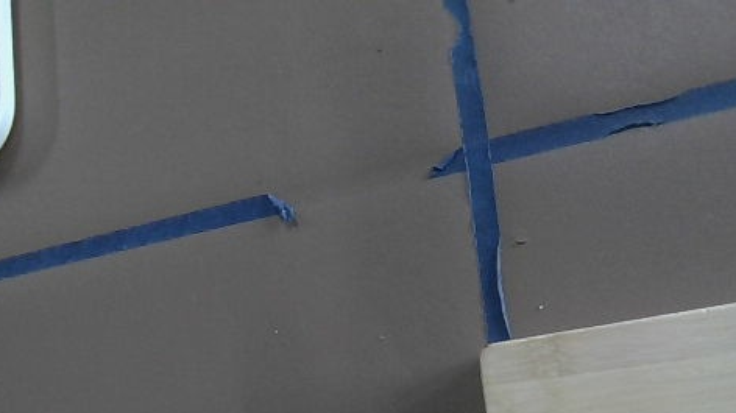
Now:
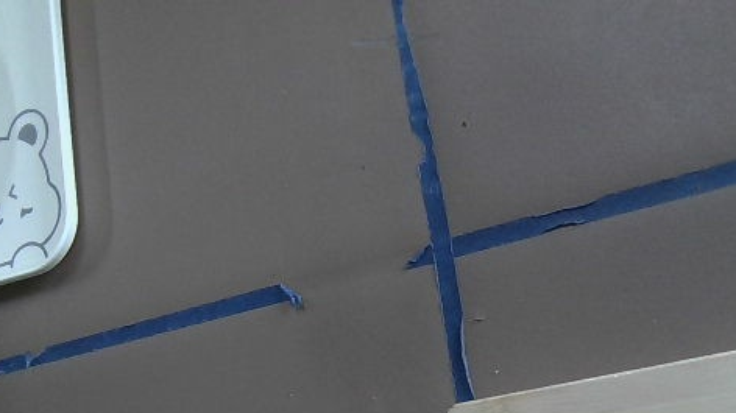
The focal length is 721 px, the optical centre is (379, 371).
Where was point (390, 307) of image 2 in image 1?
[407, 225]
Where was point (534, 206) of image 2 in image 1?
[597, 101]
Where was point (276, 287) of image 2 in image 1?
[263, 197]
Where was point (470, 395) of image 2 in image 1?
[506, 335]
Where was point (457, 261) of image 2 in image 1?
[496, 168]
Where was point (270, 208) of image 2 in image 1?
[259, 99]
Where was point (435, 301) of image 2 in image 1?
[466, 218]
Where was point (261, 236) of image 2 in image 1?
[245, 133]
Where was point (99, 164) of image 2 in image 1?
[44, 43]
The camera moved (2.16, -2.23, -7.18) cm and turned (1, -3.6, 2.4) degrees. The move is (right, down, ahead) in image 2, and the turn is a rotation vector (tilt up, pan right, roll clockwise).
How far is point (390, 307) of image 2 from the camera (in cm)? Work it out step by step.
Match in image 1: (407, 225)
Lens distortion: small
Corrected for the turn = (407, 225) rotated by (-1, 3.6, -2.4) degrees = (446, 235)
Disparity in y = 235 − 307 = -72 px
Pixels from centre = 235 − 371 = -136 px
Depth = (focal length × move down − pixels from centre × move ahead) / disparity = (721 × (-2.23) − (-136) × (-7.18)) / (-72) = (-1607.83 − 976.48) / (-72) = -2584.31 / (-72) = 35.9 cm
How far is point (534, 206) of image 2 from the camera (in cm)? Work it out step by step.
Match in image 1: (597, 101)
Lens distortion: small
Corrected for the turn = (597, 101) rotated by (-1, 3.6, -2.4) degrees = (634, 100)
Disparity in y = 100 − 206 = -106 px
Pixels from centre = 100 − 371 = -271 px
Depth = (focal length × move down − pixels from centre × move ahead) / disparity = (721 × (-2.23) − (-271) × (-7.18)) / (-106) = (-1607.83 − 1945.78) / (-106) = -3553.61 / (-106) = 33.5 cm
